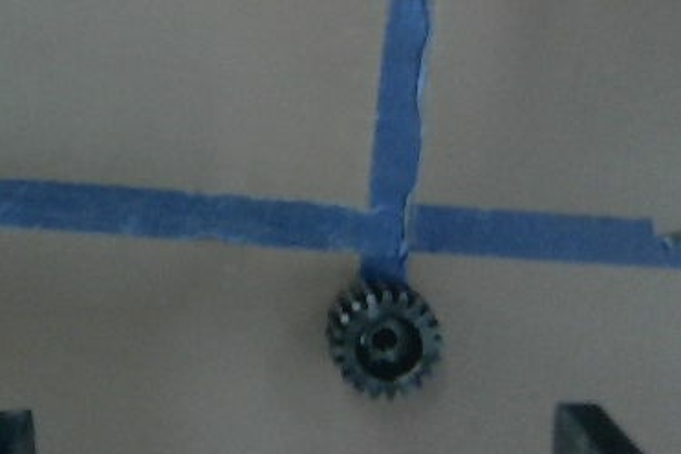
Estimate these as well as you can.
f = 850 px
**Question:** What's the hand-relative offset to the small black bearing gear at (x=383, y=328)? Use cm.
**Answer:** right by 2.0 centimetres, then up by 1.3 centimetres, then forward by 1.5 centimetres

